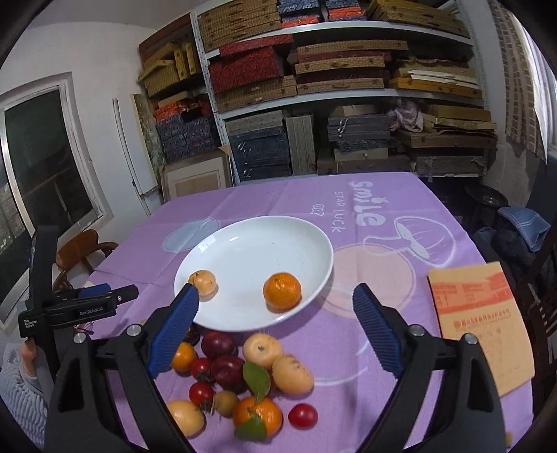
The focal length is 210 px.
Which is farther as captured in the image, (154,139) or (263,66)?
(154,139)

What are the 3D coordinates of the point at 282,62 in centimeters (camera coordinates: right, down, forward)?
(4.5, -105.5, 104.4)

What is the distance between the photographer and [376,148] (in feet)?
3.762

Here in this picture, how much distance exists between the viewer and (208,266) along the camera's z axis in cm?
37.6

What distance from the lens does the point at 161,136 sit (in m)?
1.478

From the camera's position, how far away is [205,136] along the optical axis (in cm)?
141.7

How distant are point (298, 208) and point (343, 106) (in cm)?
97.6

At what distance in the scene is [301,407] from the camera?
0.468ft

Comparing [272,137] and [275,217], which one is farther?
[272,137]

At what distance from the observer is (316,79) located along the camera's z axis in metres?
1.027

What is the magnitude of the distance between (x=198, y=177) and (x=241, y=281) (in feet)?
4.235

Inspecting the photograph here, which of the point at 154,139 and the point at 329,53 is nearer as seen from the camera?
the point at 329,53

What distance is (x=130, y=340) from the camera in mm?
60

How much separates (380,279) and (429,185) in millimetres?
1185

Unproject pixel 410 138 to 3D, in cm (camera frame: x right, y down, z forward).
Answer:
(76.8, -52.2, 96.1)

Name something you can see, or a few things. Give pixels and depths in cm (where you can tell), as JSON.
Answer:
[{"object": "white plate", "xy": [251, 244], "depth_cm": 41.0}, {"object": "paler yellow-orange fruit", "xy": [203, 283], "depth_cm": 29.3}, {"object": "brown envelope", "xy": [481, 324]}, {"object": "bright orange mandarin", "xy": [281, 291], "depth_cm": 24.8}]

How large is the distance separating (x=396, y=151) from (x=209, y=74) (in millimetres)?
1304

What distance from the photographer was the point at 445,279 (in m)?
0.227
